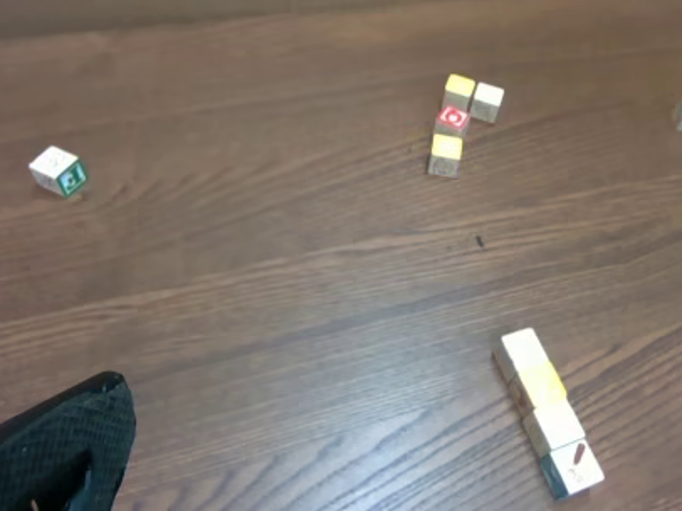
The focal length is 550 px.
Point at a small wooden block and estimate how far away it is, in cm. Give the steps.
Position in the image: (571, 471)
Edge pixels: (548, 481), (595, 457)
Size in the image = √((595 − 548)² + (481 − 457)²) = 53 px
True size ≈ 3.8 cm
Depth = focal length × true size / size in the image = 550 × 3.8 / 53 = 39.4 cm
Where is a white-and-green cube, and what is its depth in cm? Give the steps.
Position in the image: (57, 168)
Edge pixels: (41, 153), (76, 189)
Size in the image = √((76 − 41)² + (189 − 153)²) = 50 px
True size ≈ 4.2 cm
Depth = focal length × true size / size in the image = 550 × 4.2 / 50 = 46.2 cm
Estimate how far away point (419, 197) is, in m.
0.554
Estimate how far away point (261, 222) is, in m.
0.511
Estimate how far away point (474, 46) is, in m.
0.721
